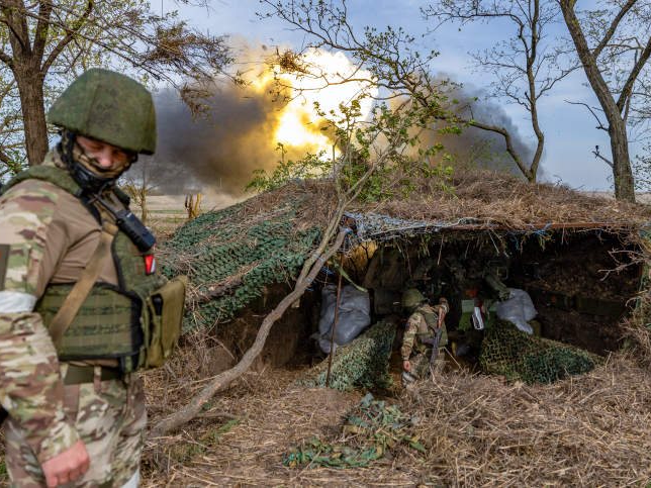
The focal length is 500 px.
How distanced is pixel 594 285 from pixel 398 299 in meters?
3.27

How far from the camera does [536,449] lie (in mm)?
4329

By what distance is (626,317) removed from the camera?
25.6ft

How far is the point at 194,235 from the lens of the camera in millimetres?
6993

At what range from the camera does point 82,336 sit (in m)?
1.86

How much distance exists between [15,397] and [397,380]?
296 inches

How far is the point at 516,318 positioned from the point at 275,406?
5619 millimetres

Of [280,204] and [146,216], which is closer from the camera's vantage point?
[280,204]

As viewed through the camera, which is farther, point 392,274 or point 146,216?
point 146,216

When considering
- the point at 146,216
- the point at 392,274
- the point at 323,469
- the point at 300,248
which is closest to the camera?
the point at 323,469

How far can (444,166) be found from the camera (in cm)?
868

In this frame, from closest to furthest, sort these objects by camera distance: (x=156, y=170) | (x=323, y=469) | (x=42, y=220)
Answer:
(x=42, y=220)
(x=323, y=469)
(x=156, y=170)

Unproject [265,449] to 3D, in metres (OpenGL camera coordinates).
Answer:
(-0.55, -1.84, -4.46)

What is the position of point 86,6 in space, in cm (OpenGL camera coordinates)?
(-370, 367, -751)

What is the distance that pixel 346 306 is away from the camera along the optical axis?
8736 mm

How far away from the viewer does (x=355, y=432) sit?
4.53 meters

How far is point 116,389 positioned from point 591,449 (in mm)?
4059

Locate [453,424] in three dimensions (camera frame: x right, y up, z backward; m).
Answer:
(1.13, -1.62, -4.54)

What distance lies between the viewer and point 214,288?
5664 mm

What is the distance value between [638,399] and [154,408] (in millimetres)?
5058

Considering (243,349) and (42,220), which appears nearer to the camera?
(42,220)

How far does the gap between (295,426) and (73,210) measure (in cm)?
376

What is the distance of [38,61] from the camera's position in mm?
7383
